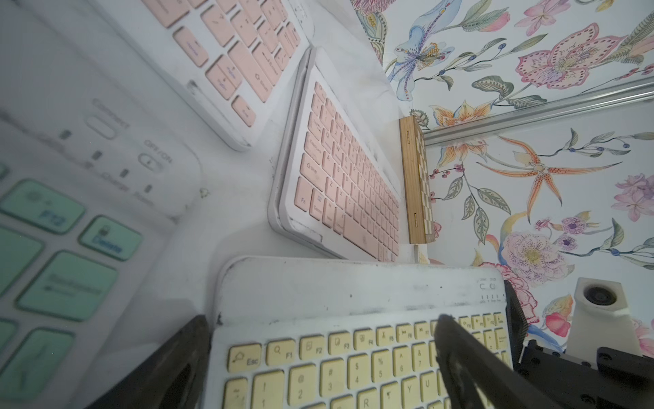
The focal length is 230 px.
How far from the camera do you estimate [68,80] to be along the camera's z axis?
0.222ft

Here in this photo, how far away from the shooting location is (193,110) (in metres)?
0.10

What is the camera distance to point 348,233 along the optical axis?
0.647 feet

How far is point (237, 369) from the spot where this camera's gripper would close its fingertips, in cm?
4.0

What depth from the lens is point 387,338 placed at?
0.14m

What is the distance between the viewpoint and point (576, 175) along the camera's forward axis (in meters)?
0.53

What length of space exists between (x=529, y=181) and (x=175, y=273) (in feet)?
2.48

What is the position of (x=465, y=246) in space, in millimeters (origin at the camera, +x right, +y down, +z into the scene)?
(383, 120, 622)

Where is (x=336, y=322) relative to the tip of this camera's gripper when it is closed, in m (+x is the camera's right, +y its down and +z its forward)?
(0.006, 0.013, 0.032)

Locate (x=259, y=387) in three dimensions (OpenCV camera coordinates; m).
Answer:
(-0.028, 0.076, 0.099)

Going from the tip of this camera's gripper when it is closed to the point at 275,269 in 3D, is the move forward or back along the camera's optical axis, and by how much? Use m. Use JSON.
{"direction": "forward", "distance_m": 0.018}

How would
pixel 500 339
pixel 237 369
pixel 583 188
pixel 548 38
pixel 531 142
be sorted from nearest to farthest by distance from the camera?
1. pixel 237 369
2. pixel 500 339
3. pixel 548 38
4. pixel 583 188
5. pixel 531 142

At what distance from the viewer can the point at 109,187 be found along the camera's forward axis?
0.239 feet

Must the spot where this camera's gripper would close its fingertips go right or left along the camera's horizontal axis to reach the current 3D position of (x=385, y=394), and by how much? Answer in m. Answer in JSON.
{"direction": "right", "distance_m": 0.036}

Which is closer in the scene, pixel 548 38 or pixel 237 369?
pixel 237 369

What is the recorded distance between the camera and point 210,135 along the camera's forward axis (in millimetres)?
108

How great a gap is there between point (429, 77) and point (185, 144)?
560mm

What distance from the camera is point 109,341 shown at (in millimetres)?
71

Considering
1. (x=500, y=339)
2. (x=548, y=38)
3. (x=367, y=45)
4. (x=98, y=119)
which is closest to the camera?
(x=98, y=119)

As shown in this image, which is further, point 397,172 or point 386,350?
point 397,172

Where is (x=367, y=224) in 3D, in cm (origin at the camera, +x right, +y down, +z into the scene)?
(4.4, 2.3, 23.5)

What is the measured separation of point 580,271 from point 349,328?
665 mm

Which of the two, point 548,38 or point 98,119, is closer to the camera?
point 98,119

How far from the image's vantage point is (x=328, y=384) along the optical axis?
0.12 meters

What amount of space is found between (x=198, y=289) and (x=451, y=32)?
530 mm

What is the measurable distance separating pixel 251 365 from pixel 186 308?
3.6 cm

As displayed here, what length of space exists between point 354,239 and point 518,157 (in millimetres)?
634
